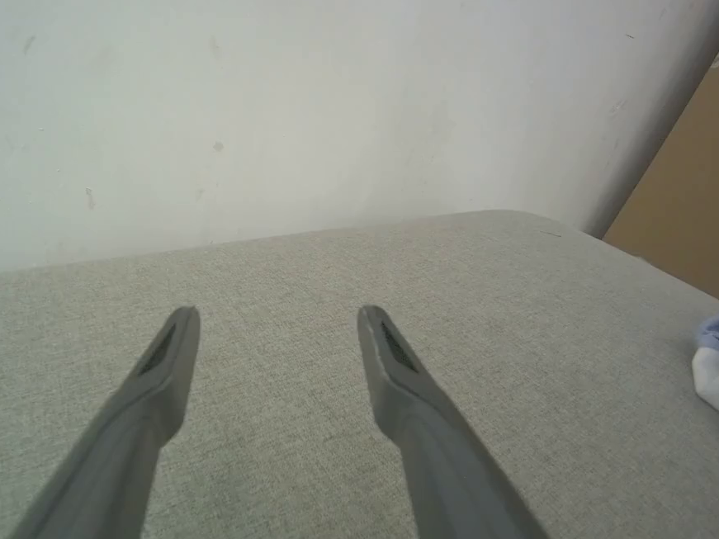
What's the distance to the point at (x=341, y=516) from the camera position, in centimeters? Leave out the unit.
15.5
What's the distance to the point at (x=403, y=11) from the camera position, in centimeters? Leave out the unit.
44.1
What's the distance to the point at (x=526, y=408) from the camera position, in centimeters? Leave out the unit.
22.6
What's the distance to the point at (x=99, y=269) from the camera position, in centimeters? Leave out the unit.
26.8
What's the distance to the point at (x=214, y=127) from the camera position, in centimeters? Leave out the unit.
38.9
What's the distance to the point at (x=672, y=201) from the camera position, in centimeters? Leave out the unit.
82.3
